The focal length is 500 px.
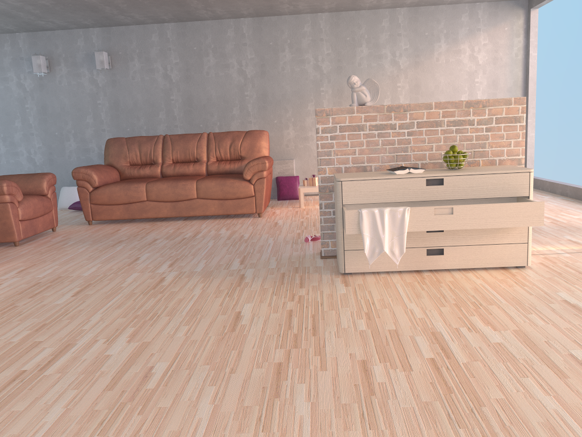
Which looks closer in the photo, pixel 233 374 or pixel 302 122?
pixel 233 374

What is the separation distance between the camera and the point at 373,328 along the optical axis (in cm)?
231

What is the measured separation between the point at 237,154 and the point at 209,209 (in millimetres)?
930

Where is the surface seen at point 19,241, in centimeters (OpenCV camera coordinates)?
(-252, 21, 468)

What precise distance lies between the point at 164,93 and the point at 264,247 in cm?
392

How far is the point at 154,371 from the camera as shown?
78.5 inches

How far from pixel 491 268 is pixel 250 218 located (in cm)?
293

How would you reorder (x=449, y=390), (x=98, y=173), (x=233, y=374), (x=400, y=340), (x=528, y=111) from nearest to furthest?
(x=449, y=390) → (x=233, y=374) → (x=400, y=340) → (x=98, y=173) → (x=528, y=111)

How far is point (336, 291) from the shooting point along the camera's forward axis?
2.87 metres

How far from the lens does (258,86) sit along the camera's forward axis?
7.00 meters

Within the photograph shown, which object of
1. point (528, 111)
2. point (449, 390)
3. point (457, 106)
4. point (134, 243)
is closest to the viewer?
point (449, 390)

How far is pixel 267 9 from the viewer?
6.44m

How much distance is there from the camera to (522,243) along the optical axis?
3.08 m

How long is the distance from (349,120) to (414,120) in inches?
17.3

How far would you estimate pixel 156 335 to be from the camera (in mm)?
2366

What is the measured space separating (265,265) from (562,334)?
1926mm

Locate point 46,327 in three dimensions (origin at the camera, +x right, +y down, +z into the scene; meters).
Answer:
(-1.23, 0.55, 2.55)

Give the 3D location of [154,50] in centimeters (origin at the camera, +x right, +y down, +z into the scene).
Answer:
(-188, -233, 698)

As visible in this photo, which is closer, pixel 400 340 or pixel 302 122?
pixel 400 340

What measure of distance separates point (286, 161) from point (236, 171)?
3.68 ft

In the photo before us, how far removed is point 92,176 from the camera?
5.53 m

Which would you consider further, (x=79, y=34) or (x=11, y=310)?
(x=79, y=34)

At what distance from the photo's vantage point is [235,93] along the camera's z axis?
277 inches
